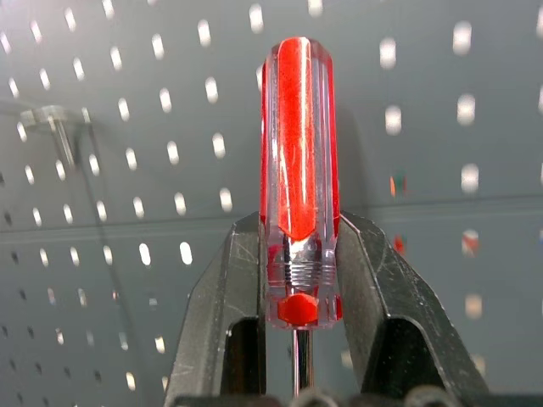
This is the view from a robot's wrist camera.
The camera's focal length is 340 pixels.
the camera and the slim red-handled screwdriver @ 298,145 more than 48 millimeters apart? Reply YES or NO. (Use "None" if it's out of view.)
YES.
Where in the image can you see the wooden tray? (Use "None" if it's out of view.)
None
